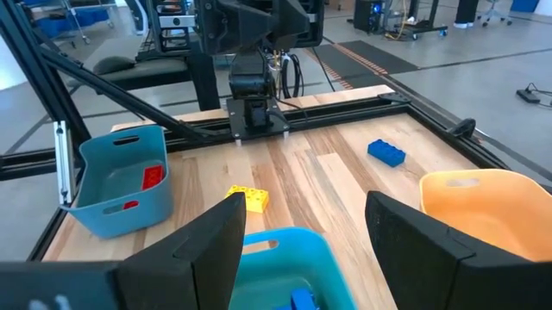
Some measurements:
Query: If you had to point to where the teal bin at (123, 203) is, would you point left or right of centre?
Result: left
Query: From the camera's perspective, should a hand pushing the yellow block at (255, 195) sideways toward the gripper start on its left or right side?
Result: left
